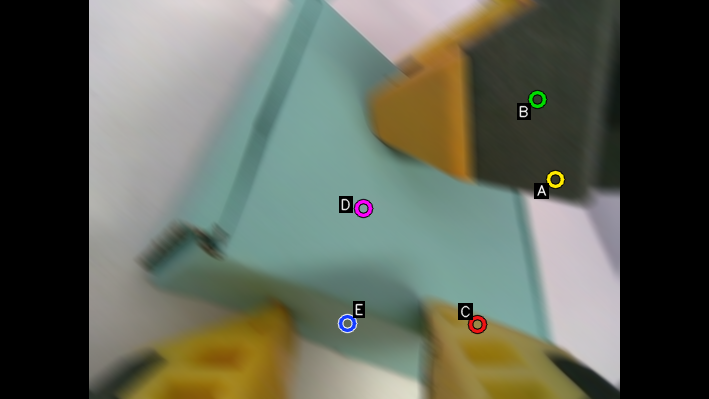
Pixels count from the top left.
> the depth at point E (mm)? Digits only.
92
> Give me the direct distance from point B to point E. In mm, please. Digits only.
74
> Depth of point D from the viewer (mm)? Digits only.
97
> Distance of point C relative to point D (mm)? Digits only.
43
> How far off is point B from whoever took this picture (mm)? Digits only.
72
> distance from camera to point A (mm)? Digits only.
77
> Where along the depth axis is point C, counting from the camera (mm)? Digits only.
76
